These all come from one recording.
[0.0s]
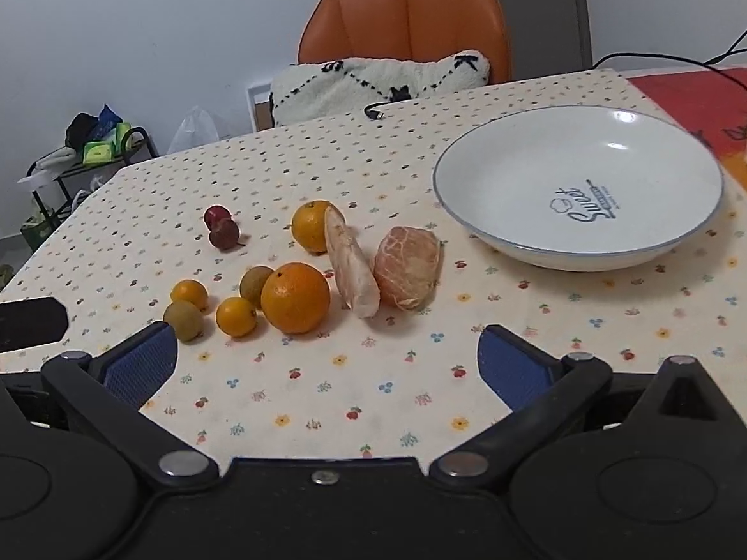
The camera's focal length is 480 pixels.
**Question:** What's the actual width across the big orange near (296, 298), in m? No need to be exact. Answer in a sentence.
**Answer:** Measured across, the big orange near (296, 298) comes to 0.04 m.

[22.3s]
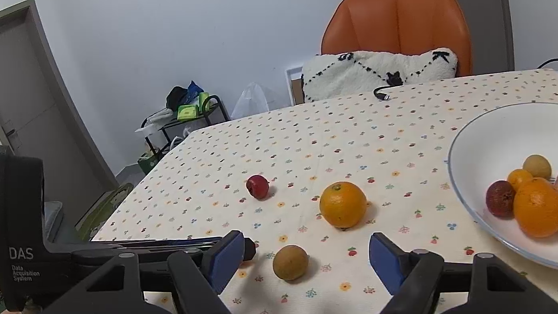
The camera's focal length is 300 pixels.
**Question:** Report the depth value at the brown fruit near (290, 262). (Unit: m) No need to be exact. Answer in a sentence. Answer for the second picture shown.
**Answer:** From where the picture was taken, the brown fruit near (290, 262) is about 0.21 m away.

